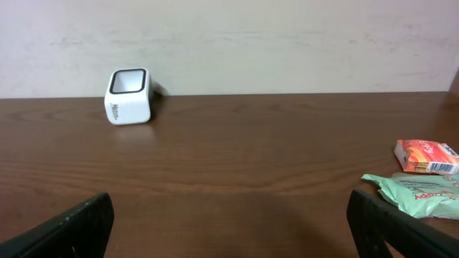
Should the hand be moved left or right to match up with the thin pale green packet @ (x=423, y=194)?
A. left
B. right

B.

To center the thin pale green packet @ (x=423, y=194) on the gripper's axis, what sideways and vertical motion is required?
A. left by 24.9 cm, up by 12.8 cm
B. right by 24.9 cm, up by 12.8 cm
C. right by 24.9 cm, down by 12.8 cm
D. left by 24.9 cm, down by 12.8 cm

C.

